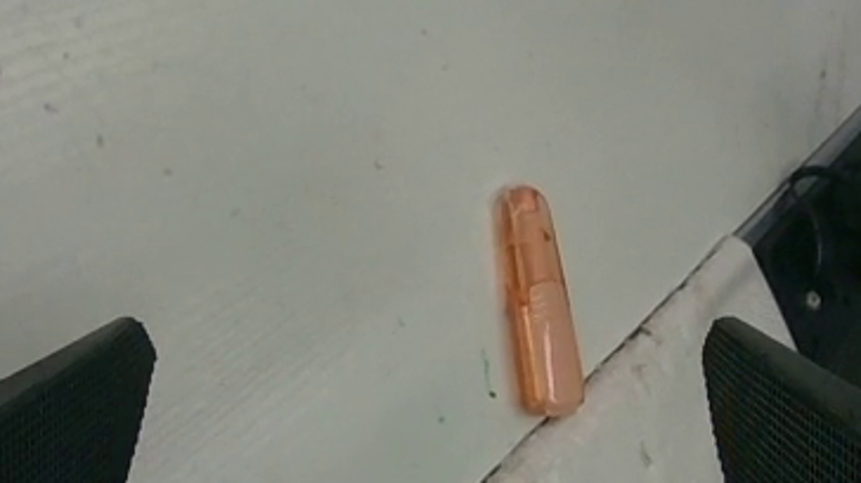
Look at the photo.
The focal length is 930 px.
Tell me how wide the stubby translucent orange marker is. Answer: 23 millimeters
If you measured the stubby translucent orange marker with a tape, what would you get along its longest side? Answer: 85 millimeters
What depth would a depth sensor at the camera report for the stubby translucent orange marker? Answer: 336 millimeters
